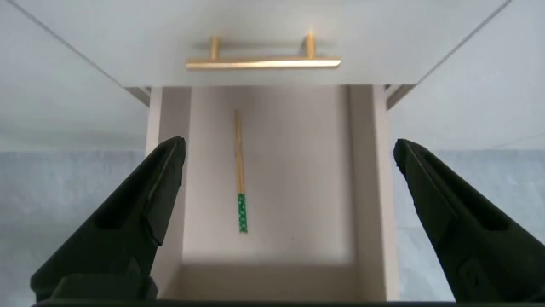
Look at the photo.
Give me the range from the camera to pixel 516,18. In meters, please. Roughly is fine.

Looks like 0.23 m.

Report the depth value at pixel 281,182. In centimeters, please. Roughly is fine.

That's 50 cm.

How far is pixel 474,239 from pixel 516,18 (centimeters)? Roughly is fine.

Looks like 26 cm.

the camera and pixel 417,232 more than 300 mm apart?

yep

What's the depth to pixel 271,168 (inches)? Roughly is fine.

About 20 in from the camera.

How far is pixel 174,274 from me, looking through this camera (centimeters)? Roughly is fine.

Approximately 47 cm.

